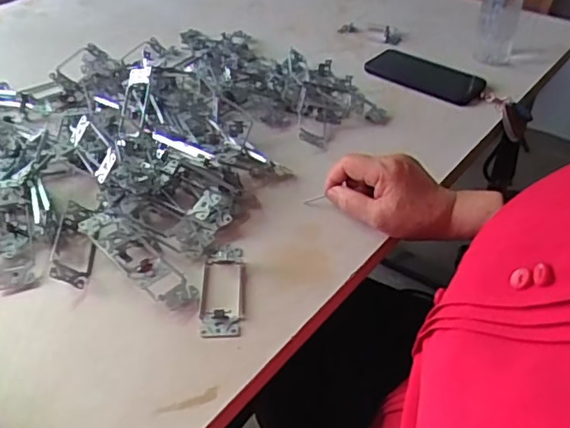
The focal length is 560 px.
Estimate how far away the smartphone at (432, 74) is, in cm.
81.2
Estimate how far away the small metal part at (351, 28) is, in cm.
92.0
